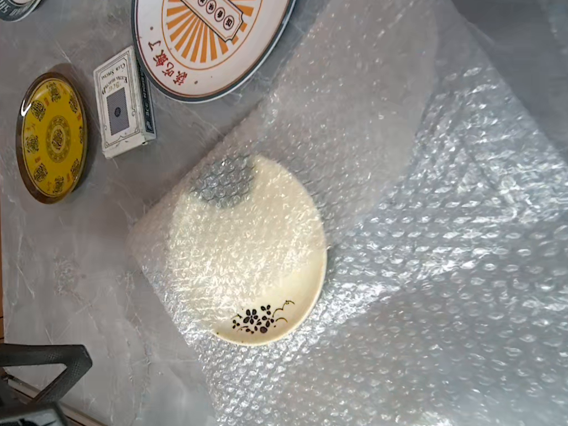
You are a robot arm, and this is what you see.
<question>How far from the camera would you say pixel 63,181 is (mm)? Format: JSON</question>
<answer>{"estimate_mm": 437}</answer>
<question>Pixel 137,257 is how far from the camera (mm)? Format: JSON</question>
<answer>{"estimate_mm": 391}</answer>
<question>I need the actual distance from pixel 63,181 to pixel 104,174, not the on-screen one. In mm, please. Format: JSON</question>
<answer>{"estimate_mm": 73}</answer>
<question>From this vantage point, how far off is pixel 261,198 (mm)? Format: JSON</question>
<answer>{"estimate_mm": 331}</answer>
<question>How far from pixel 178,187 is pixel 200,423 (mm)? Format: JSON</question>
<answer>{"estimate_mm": 226}</answer>
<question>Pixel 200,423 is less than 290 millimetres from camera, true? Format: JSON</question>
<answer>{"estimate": false}</answer>
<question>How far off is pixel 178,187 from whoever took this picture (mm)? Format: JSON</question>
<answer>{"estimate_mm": 368}</answer>
